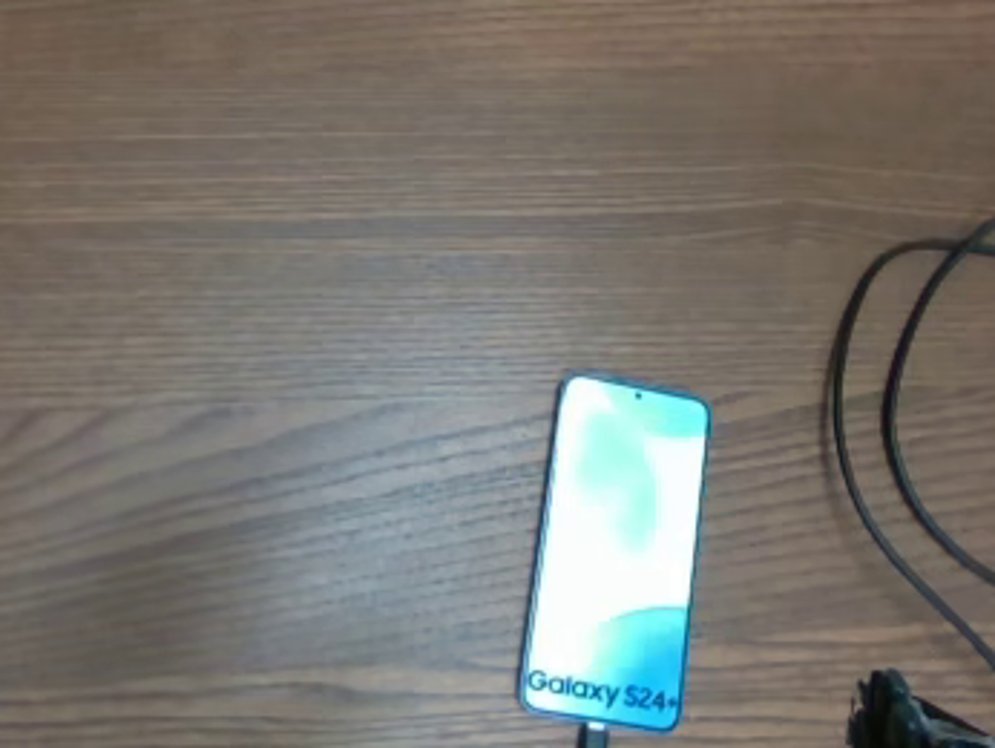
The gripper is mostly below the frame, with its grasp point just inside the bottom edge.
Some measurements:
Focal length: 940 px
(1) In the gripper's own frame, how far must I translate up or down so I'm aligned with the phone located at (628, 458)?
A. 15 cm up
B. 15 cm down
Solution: B. 15 cm down
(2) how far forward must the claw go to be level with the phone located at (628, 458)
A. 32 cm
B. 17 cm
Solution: A. 32 cm
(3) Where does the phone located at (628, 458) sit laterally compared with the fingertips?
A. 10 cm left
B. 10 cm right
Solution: B. 10 cm right
